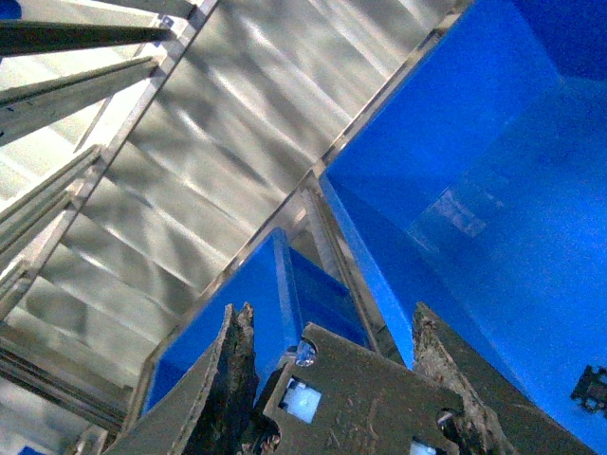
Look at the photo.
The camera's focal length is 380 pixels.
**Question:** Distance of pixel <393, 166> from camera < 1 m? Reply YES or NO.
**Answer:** YES

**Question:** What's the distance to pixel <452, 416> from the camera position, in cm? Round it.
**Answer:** 7 cm

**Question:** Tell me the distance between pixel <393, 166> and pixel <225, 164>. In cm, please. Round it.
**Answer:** 60 cm

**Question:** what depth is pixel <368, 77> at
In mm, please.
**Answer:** 950 mm

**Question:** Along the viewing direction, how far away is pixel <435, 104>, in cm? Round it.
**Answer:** 49 cm

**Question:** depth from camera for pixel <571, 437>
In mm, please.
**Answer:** 61 mm

